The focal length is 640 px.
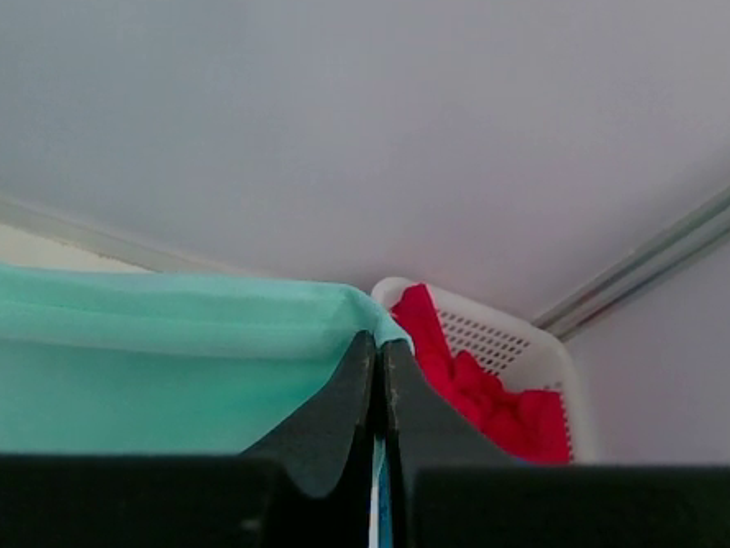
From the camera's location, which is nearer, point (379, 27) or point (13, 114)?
point (379, 27)

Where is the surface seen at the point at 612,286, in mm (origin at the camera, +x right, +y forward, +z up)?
(260, 664, -13)

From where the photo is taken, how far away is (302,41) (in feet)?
1.49

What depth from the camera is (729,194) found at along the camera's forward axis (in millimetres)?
558

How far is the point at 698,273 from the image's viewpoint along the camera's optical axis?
601 millimetres

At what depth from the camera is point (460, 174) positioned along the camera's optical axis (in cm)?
55.6

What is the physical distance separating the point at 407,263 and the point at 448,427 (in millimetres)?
574

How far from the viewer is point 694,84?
1.550 feet

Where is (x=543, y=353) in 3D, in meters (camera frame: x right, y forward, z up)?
(0.202, 0.721, -0.090)

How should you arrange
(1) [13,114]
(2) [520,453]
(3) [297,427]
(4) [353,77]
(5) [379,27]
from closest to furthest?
(3) [297,427] < (5) [379,27] < (4) [353,77] < (1) [13,114] < (2) [520,453]

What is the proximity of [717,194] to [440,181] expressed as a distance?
9.94 inches

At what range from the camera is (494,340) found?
71.2 centimetres

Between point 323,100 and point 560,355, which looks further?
point 560,355

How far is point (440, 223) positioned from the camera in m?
0.61

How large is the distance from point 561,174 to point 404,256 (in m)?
0.18

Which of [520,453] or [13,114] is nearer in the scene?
[13,114]

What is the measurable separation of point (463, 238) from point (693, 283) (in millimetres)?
224

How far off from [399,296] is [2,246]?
36.2 centimetres

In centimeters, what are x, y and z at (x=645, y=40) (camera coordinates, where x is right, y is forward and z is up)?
(19.9, 44.3, 16.6)

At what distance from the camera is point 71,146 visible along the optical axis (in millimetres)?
543

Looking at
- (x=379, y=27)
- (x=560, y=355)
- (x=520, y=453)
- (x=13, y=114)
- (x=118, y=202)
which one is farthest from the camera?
(x=560, y=355)

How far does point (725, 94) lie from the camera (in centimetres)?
47.9

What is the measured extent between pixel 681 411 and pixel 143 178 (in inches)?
20.77
